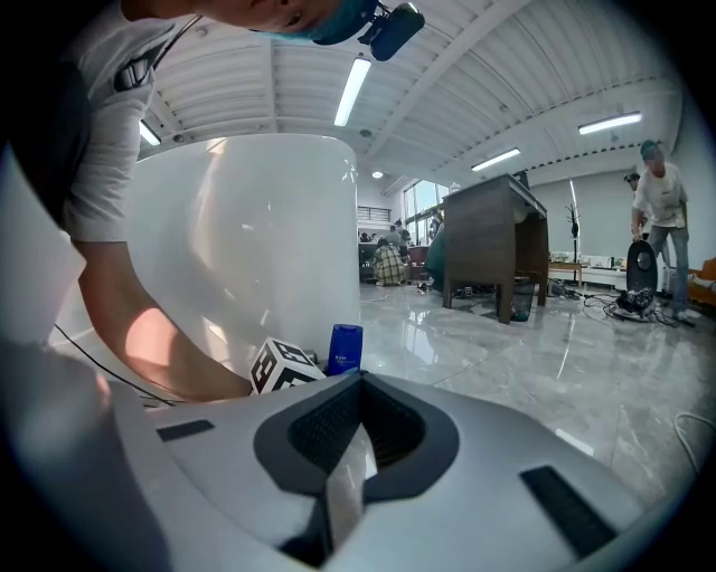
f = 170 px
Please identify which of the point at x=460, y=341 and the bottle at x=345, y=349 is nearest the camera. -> The bottle at x=345, y=349
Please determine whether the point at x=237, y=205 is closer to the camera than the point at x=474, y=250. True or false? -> True
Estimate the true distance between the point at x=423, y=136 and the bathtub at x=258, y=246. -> 422.3 centimetres
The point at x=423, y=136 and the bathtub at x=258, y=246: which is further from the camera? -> The point at x=423, y=136
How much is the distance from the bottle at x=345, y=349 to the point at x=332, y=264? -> 17.9 centimetres
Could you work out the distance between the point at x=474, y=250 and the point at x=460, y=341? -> 54.4 centimetres
